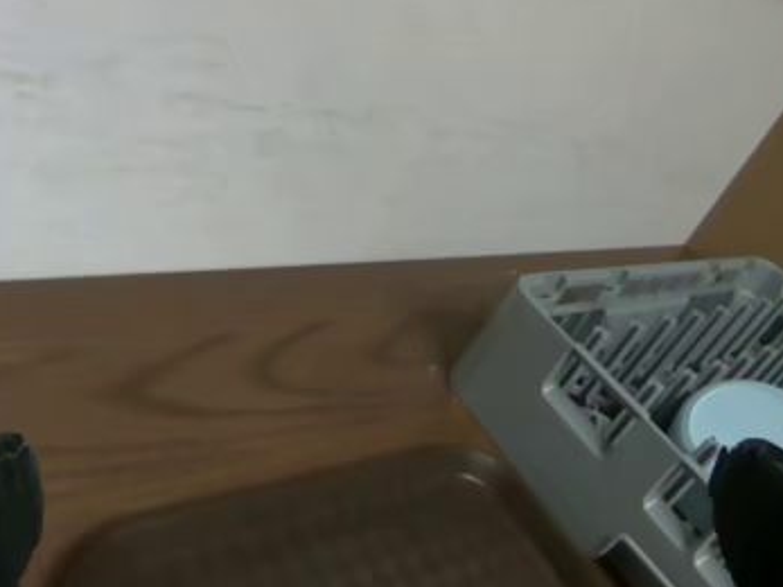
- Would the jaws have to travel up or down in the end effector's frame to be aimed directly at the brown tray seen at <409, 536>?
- Down.
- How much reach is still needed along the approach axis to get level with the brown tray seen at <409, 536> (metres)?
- 0.234m.
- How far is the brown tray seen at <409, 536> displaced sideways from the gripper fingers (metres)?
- 0.019m right.
